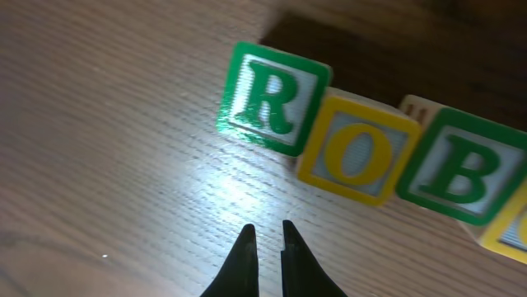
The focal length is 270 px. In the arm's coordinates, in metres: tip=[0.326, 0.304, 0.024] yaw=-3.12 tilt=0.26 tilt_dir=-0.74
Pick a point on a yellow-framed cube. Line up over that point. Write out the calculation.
Yellow-framed cube: pixel (365, 134)
Spot straight below the gripper: (274, 204)
Offset right in the picture ≈ 0.031 m
Offset up in the picture ≈ 0.041 m
Picture right, in the arm's axes = (cos(yaw), sin(yaw)) = (cos(-3.12), sin(-3.12)) = (-1.000, -0.022)
Picture up, in the arm's axes = (-sin(yaw), cos(yaw)) = (0.022, -1.000)
Move = offset right * picture right + offset up * picture up = 0.031 * (-1.000, -0.022) + 0.041 * (0.022, -1.000) = (-0.030, -0.042) m
Goal = tip + move = (0.326, 0.304) + (-0.030, -0.042) = (0.296, 0.262) m
Length of the move = sqrt((-0.030)^2 + (-0.042)^2) = 0.052 m
Lined up before moving (within 0.02 m)? 0.052 >= 0.02, so no
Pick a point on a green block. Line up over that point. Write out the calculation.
Green block: pixel (277, 81)
Spot straight below the gripper: (274, 204)
Offset right in the picture ≈ 0.005 m
Offset up in the picture ≈ 0.056 m
Picture right, in the arm's axes = (cos(yaw), sin(yaw)) = (cos(-3.12), sin(-3.12)) = (-1.000, -0.022)
Picture up, in the arm's axes = (-sin(yaw), cos(yaw)) = (0.022, -1.000)
Move = offset right * picture right + offset up * picture up = 0.005 * (-1.000, -0.022) + 0.056 * (0.022, -1.000) = (-0.004, -0.056) m
Goal = tip + move = (0.326, 0.304) + (-0.004, -0.056) = (0.322, 0.248) m
Length of the move = sqrt((-0.004)^2 + (-0.056)^2) = 0.056 m
Lined up before moving (within 0.02 m)? 0.056 >= 0.02, so no
